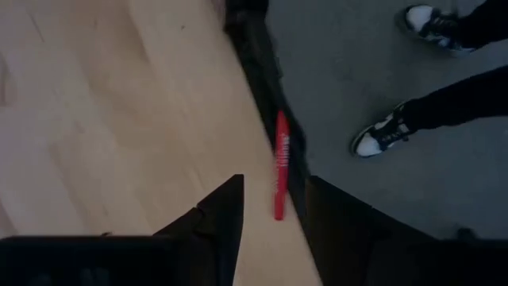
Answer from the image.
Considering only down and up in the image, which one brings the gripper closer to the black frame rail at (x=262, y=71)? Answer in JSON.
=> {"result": "up"}
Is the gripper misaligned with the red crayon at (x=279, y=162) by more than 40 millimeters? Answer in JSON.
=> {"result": false}
